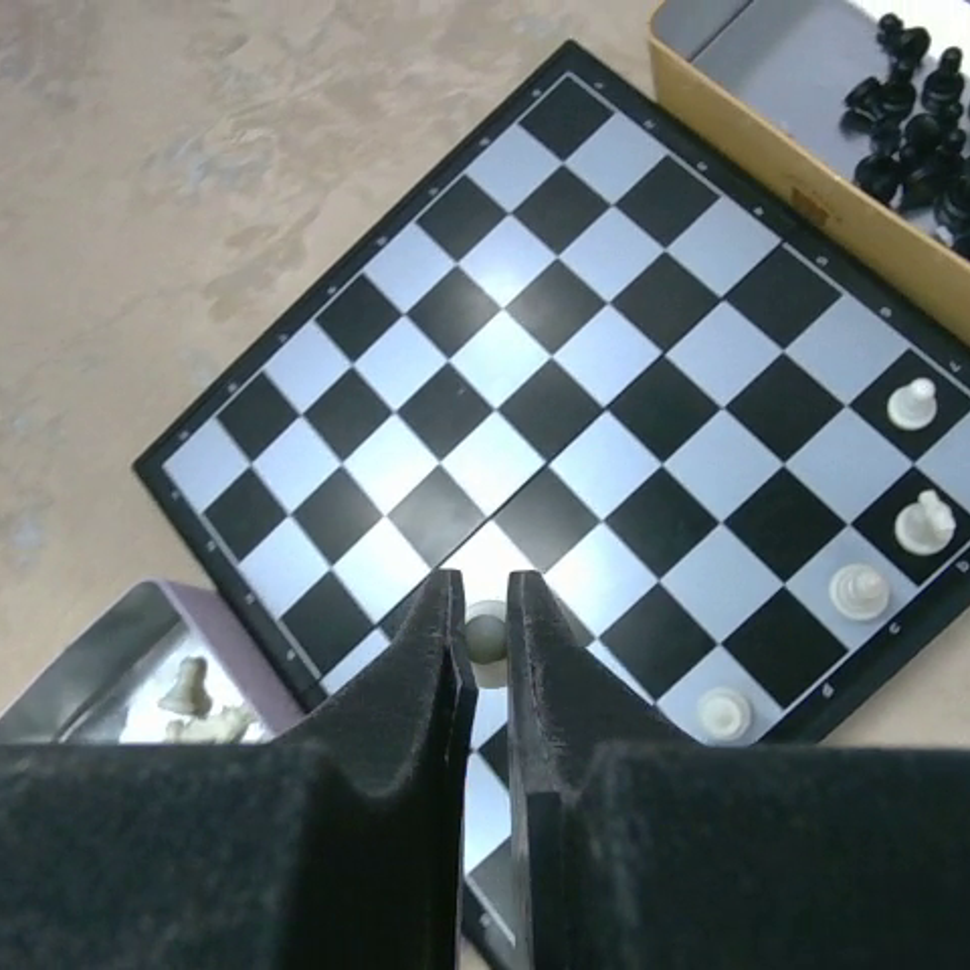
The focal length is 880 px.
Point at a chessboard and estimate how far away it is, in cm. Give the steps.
Position in the image: (578, 384)
Opposite edges: (370, 230), (839, 718)
Apparent span = √((839 − 370)² + (718 − 230)²) = 677 px
Actual span ≈ 27.9 cm
Depth = focal length × actual span ÷ apparent span = 880 × 27.9 ÷ 677 = 36.3 cm
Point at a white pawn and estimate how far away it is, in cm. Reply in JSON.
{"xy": [912, 405], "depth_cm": 30.4}
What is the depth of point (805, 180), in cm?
32.5
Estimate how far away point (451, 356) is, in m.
0.371
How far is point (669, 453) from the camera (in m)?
0.336
